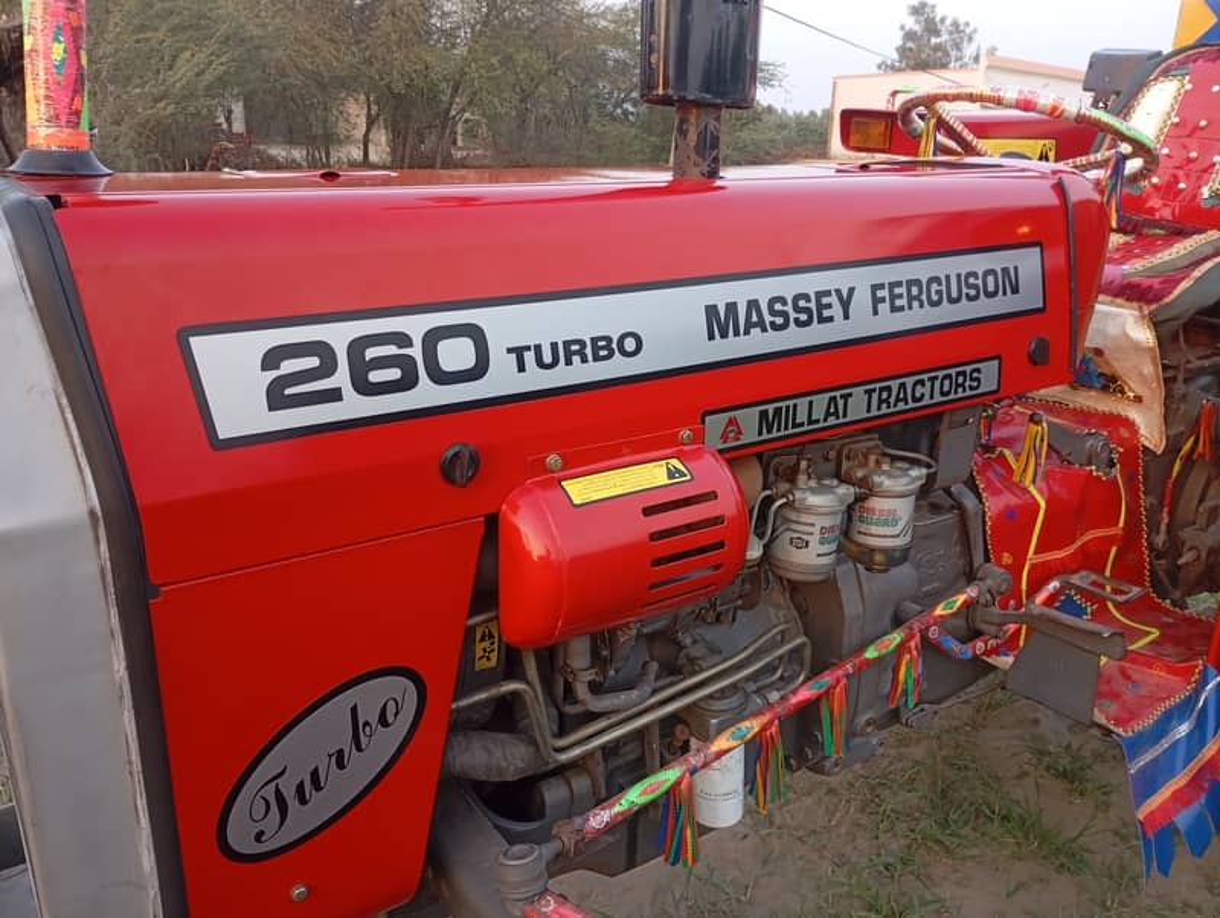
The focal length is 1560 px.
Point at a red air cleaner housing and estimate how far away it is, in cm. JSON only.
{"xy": [616, 545], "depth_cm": 175.3}
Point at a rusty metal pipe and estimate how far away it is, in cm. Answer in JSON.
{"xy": [697, 141], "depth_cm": 200.4}
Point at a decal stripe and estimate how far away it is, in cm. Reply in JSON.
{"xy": [575, 342], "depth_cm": 177.1}
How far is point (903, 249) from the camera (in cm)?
208.6
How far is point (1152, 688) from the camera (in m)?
2.440
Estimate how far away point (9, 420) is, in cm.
145.5
